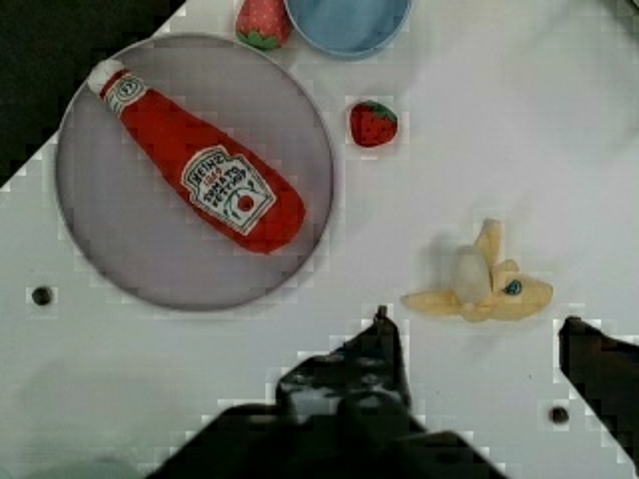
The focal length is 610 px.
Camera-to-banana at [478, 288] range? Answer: Estimated at 55.8 centimeters.
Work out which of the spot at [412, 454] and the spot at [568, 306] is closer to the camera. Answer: Should be the spot at [412, 454].
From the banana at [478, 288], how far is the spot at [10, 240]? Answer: About 43.8 centimeters.
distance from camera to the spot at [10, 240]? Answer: About 60.2 centimeters from the camera.
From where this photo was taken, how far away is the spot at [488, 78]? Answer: Its depth is about 57.6 centimeters.
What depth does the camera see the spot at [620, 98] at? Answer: Estimated at 57.0 centimeters.
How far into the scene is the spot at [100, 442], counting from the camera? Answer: Roughly 60.1 centimeters.
